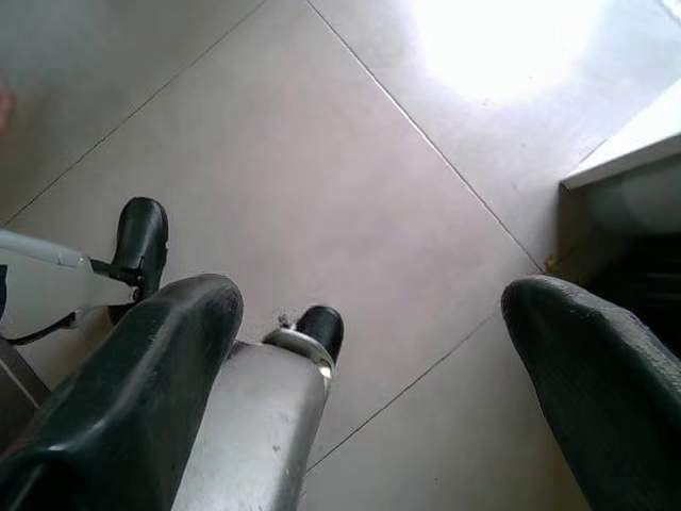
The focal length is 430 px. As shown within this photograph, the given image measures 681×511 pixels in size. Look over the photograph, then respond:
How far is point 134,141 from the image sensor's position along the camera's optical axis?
2.133ft

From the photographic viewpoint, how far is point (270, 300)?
0.635 meters

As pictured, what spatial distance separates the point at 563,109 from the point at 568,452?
2.215 ft

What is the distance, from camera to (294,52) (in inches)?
25.62

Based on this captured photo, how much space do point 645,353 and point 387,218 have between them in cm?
57.9

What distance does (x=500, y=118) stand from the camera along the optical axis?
64.0 centimetres

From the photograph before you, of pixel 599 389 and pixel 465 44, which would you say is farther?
pixel 465 44

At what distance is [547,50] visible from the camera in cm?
64.0

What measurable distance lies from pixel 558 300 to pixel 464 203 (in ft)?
1.895

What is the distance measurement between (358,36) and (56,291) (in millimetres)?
526

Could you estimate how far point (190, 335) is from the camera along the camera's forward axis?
0.075 meters

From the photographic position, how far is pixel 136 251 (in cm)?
58.9

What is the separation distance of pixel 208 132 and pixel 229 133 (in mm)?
32

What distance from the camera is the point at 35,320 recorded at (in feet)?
1.216

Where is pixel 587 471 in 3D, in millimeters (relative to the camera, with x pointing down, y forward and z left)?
(38, 73, -42)

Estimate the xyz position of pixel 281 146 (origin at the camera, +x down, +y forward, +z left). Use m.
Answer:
(-0.154, 0.645, 0.087)

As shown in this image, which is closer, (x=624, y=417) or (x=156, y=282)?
(x=624, y=417)

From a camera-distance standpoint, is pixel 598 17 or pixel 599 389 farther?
pixel 598 17

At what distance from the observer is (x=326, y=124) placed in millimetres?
646

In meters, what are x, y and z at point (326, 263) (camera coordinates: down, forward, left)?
(0.020, 0.637, 0.020)

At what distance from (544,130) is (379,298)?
34.8cm
